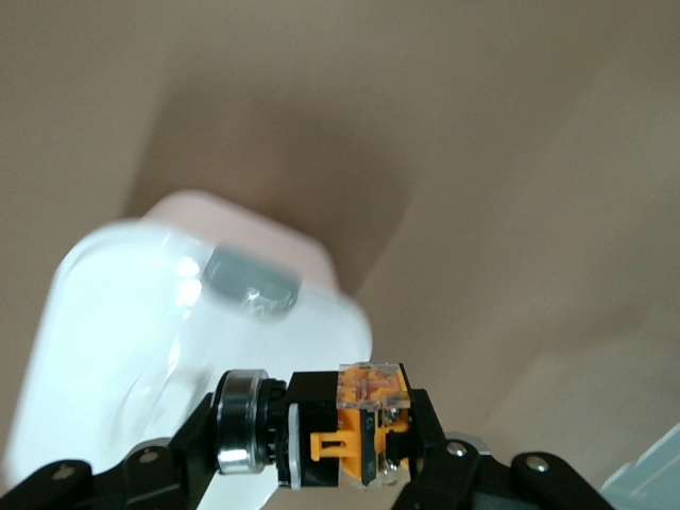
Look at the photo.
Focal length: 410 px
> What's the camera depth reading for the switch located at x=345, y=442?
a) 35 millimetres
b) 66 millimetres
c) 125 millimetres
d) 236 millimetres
c
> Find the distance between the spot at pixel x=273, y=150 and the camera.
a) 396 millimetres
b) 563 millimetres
a
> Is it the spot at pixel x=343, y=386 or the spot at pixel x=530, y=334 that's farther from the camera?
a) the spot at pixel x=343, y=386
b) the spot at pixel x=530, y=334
b
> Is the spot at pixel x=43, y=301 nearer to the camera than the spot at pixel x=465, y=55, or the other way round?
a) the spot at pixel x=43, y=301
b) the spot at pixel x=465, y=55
b
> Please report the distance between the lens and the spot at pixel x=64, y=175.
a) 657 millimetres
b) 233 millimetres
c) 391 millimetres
c
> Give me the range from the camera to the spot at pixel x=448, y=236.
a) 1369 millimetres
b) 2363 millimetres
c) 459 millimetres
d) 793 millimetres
c
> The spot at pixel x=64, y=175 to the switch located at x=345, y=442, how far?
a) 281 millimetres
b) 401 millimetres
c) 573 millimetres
b
